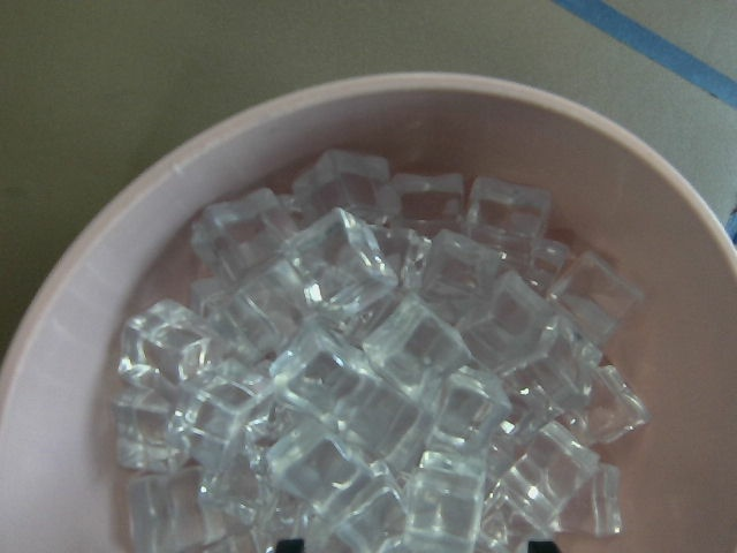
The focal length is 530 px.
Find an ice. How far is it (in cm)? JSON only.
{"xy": [236, 235], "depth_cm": 15.7}
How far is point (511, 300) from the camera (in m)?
0.17
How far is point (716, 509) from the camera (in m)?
0.16
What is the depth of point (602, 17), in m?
0.22
